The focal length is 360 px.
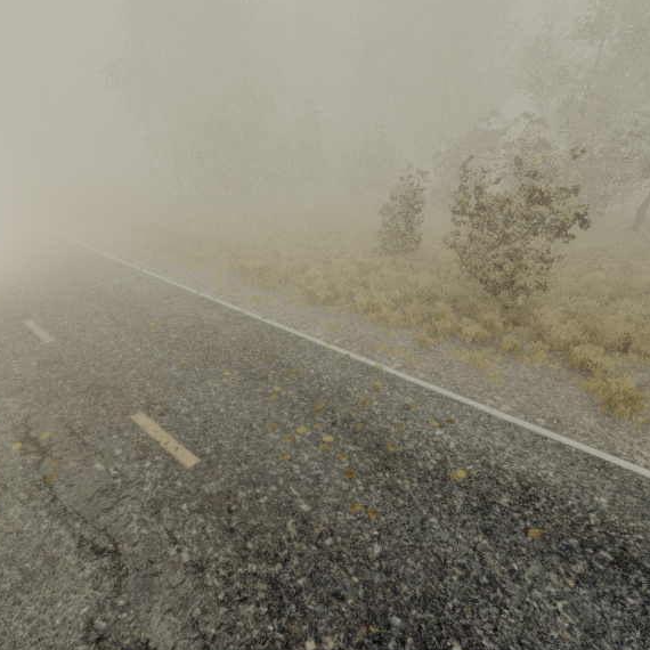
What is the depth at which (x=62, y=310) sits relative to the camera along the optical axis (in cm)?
864

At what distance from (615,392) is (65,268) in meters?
14.5

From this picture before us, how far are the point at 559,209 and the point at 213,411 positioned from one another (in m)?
7.66

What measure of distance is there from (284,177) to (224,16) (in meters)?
9.93

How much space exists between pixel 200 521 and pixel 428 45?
97.9 feet

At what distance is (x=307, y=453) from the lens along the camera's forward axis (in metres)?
4.93

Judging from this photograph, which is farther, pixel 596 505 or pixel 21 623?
pixel 596 505

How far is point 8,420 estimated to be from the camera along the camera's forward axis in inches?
211

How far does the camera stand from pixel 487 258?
29.0 feet

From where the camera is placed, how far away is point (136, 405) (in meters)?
5.68

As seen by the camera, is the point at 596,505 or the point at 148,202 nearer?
the point at 596,505

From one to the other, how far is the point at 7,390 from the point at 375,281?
8.82 metres

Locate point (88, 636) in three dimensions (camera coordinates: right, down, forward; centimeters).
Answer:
(-202, 265, 313)

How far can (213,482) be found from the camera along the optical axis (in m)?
4.47

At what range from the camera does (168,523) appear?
4.01 m

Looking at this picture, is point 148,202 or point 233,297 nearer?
point 233,297

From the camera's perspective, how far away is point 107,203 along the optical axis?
22.4 m

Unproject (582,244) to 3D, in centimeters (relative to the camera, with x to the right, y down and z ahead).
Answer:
(982, -310, 1421)

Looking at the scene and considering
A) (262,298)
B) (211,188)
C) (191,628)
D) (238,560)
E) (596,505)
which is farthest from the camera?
(211,188)

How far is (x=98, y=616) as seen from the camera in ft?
10.7

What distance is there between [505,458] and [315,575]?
2.93m

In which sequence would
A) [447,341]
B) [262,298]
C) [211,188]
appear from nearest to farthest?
[447,341] → [262,298] → [211,188]

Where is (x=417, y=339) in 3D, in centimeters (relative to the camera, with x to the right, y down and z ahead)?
(197, 29, 785)
